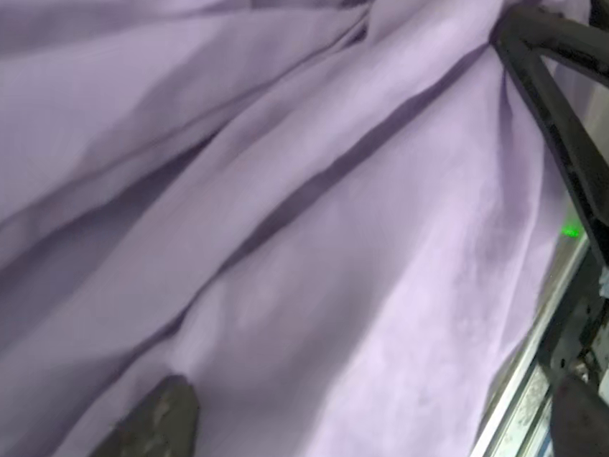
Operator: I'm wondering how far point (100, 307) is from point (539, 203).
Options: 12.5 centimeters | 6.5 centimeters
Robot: 12.5 centimeters
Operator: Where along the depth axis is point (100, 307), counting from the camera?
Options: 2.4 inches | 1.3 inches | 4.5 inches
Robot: 4.5 inches
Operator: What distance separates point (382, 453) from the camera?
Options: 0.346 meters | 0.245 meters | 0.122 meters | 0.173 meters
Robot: 0.122 meters
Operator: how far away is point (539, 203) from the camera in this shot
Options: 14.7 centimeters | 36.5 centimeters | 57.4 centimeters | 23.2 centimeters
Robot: 14.7 centimeters
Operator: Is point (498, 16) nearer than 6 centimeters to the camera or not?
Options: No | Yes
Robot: No
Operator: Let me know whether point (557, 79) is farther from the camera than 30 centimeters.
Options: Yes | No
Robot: No
